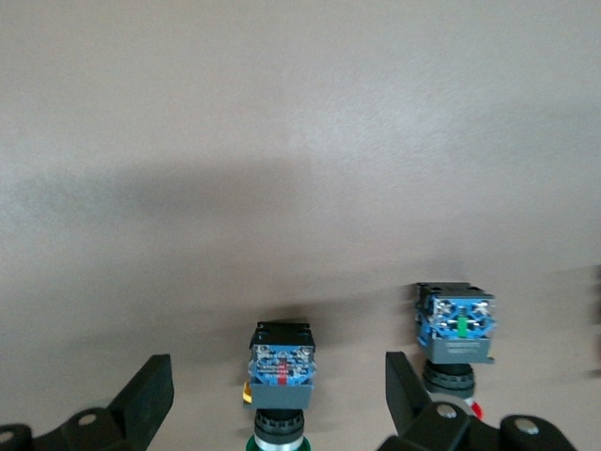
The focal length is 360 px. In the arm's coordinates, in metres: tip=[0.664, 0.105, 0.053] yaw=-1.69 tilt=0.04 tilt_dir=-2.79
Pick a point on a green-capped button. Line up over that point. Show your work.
Green-capped button: at (280, 361)
Spot straight below the gripper: (282, 311)
Gap right in the image ≈ -0.001 m
Gap up in the image ≈ -0.017 m
Image right, in the arm's axes = (cos(yaw), sin(yaw)) = (cos(-1.69), sin(-1.69)) = (-0.119, -0.993)
Image up, in the arm's axes = (-sin(yaw), cos(yaw)) = (0.993, -0.119)
Move = gap right × image right + gap up × image up = -0.001 × (-0.119, -0.993) + (-0.017) × (0.993, -0.119) = (-0.017, 0.003) m
New position = tip + move = (0.664, 0.105) + (-0.017, 0.003) = (0.647, 0.108) m
Distance to move = √((-0.017)² + 0.003²) = 0.017 m
Lined up before the move (within 0.02 m)? 0.017 < 0.02, so yes
